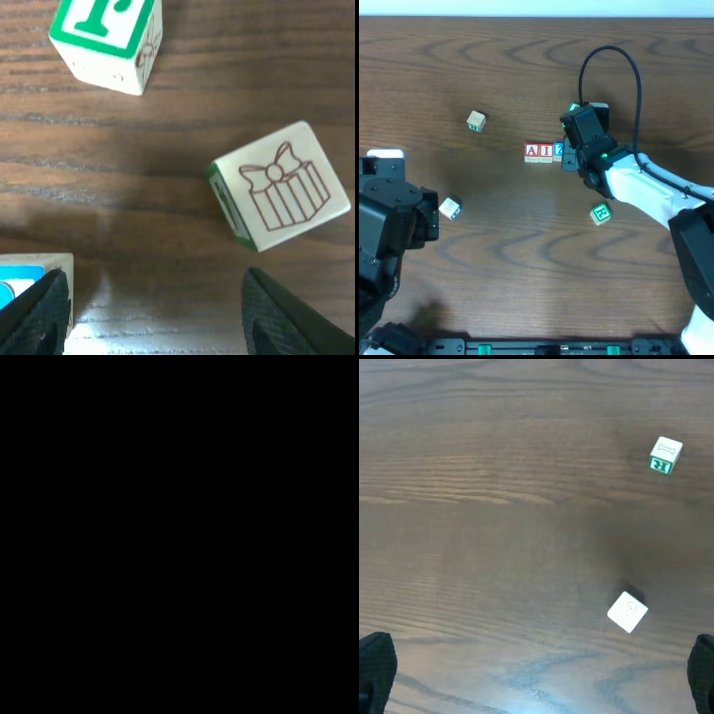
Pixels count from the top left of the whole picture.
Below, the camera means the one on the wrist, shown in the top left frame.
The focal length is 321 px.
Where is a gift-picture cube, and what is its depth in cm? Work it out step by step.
Position in the image: (282, 187)
Endpoints: (256, 141), (299, 234)
Apparent size = √((299 - 256)² + (234 - 141)²) = 102 px
Actual size ≈ 2.9 cm
Depth = focal length · actual size / apparent size = 321 · 2.9 / 102 = 9.1 cm
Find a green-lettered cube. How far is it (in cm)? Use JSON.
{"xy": [107, 35], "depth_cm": 10.2}
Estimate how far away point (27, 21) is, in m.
0.137
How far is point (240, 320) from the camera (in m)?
0.117
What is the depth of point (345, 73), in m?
0.127
